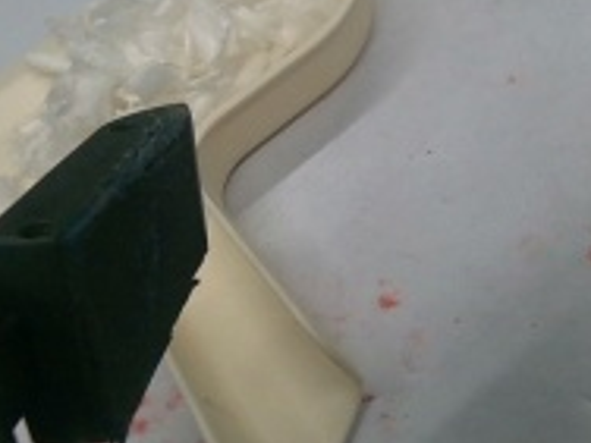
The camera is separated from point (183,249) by 10cm.
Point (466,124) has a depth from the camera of 17cm.
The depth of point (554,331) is 13cm.
